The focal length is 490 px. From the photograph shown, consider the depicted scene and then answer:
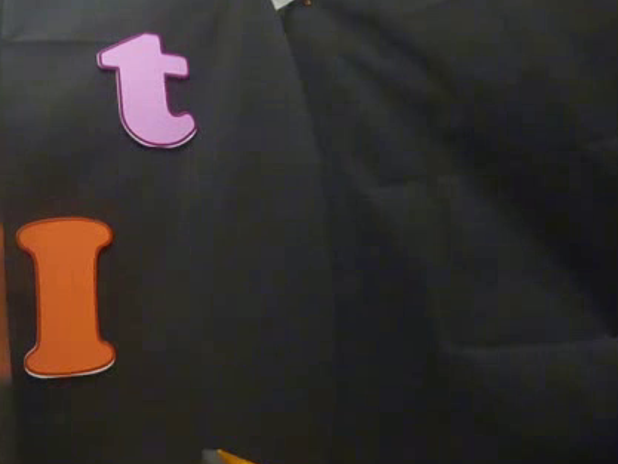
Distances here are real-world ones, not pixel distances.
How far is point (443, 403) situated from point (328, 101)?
722mm

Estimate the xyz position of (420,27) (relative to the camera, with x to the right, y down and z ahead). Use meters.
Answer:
(0.272, -0.444, 0.871)

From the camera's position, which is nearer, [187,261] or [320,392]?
[187,261]

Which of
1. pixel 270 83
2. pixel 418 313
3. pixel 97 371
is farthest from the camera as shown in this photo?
pixel 270 83

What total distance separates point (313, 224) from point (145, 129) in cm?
41.2

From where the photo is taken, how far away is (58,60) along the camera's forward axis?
2.449 feet

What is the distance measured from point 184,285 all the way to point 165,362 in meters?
0.167

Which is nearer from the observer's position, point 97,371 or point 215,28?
point 97,371

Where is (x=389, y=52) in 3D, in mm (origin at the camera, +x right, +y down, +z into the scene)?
(204, -404, 929)

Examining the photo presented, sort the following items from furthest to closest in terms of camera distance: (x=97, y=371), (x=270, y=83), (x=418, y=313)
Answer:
(x=270, y=83)
(x=418, y=313)
(x=97, y=371)

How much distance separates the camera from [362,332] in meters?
0.946

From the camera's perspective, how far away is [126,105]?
811 millimetres

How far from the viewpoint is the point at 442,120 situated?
0.855 meters

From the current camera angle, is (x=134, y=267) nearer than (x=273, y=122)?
Yes

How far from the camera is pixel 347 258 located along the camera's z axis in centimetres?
99.2

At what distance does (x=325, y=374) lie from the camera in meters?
1.012

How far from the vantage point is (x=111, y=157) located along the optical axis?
2.565 ft

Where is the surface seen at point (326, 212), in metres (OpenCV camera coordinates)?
(0.040, -0.046, 1.035)

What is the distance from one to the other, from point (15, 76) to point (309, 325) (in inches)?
31.60

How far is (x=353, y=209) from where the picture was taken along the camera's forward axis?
98.9cm

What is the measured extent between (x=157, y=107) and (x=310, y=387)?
0.721 meters

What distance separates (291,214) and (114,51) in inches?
20.09

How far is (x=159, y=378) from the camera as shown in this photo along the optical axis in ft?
2.655
